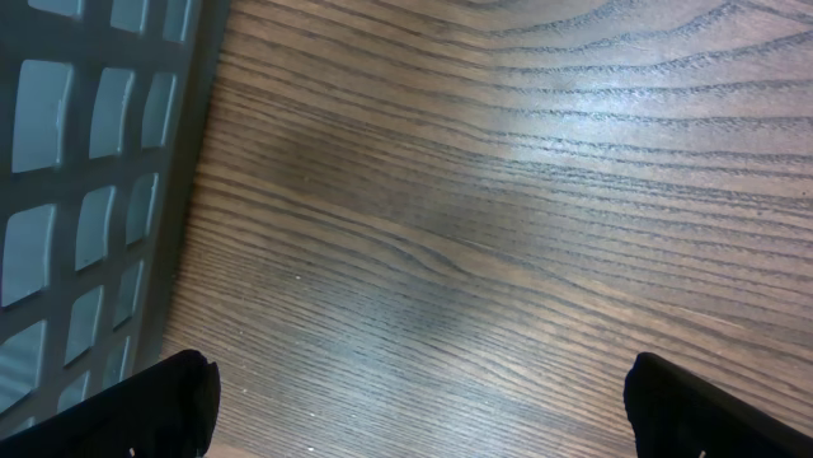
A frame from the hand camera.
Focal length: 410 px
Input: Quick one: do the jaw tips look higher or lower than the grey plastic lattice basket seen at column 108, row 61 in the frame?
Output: lower
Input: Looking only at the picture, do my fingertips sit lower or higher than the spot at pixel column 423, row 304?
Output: lower
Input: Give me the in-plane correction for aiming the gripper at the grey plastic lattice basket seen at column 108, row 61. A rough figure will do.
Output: left by 0.08 metres / up by 0.06 metres
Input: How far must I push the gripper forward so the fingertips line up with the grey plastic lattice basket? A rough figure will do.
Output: 0.04 metres
